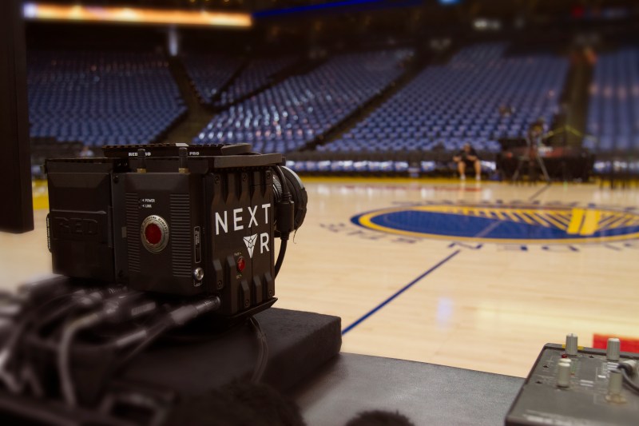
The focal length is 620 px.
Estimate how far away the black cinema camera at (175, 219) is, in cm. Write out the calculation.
Opposite edges: (46, 222), (303, 222)
Physical span ≈ 18.8 cm
Span in pixels = 303 - 46 = 257 px
Depth = focal length * physical span / span in pixels = 620 * 18.8 / 257 = 45.4 cm
